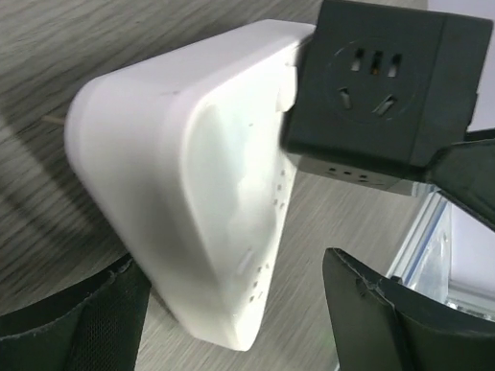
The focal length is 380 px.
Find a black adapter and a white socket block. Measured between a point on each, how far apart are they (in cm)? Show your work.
Black adapter: at (389, 74), depth ≈ 12.5 cm
White socket block: at (173, 135), depth ≈ 8.0 cm
Offset in the image plane ≈ 6.9 cm
Depth offset = 12.5 − 8.0 = 4.5 cm
Straight-line distance = √(offset in the image plane² + depth offset²) = √(6.9² + 4.5²) = 8.2 cm
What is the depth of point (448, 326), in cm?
6.9
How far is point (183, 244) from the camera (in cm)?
9.9
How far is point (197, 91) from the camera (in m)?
0.08
